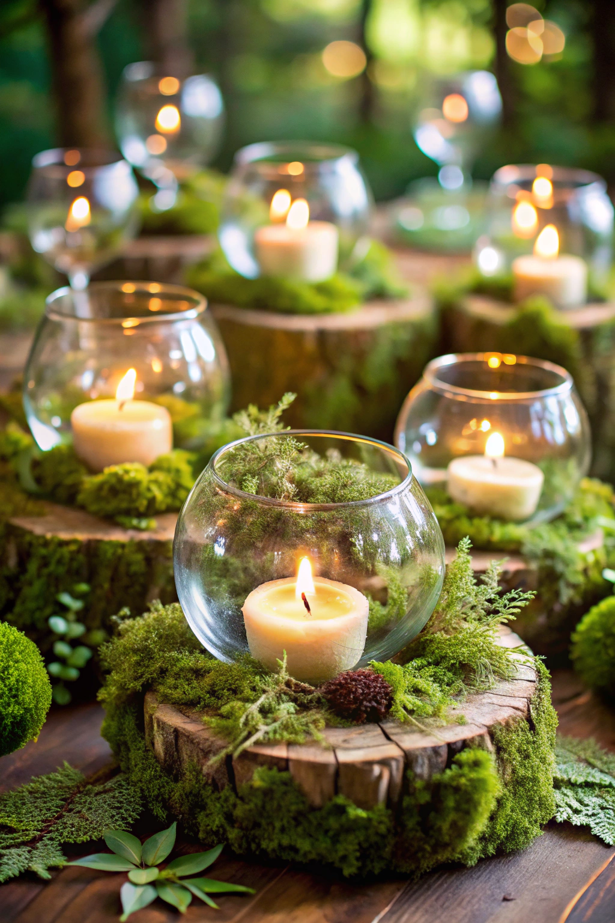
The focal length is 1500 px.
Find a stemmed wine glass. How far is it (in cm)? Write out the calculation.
Pixel: (81, 208)
Opposite edges: (75, 288), (85, 149)
Size in pixels = √((85 − 75)² + (288 − 149)²) = 139 px
True size ≈ 11.9 cm
Depth = focal length × true size ÷ size in pixels = 1500 × 11.9 ÷ 139 = 128.4 cm
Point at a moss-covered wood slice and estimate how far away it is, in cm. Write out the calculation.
Pixel: (344, 749)
Opposite edges: (161, 765), (527, 715)
Size in pixels = √((527 − 161)² + (765 − 715)²) = 369 px
True size ≈ 17.2 cm
Depth = focal length × true size ÷ size in pixels = 1500 × 17.2 ÷ 369 = 69.9 cm
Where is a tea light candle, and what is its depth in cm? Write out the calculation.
Pixel: (306, 625)
Opposite edges: (241, 611), (365, 636)
Size in pixels = √((365 − 241)² + (636 − 611)²) = 126 px
True size ≈ 6.1 cm
Depth = focal length × true size ÷ size in pixels = 1500 × 6.1 ÷ 126 = 72.6 cm
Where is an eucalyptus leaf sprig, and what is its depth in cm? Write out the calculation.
Pixel: (157, 877)
Opposite edges: (70, 862), (253, 892)
Size in pixels = √((253 − 70)² + (892 − 862)²) = 185 px
True size ≈ 8.7 cm
Depth = focal length × true size ÷ size in pixels = 1500 × 8.7 ÷ 185 = 70.5 cm
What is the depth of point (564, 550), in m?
0.931
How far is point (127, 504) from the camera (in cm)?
91.3
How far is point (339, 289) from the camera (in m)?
1.286
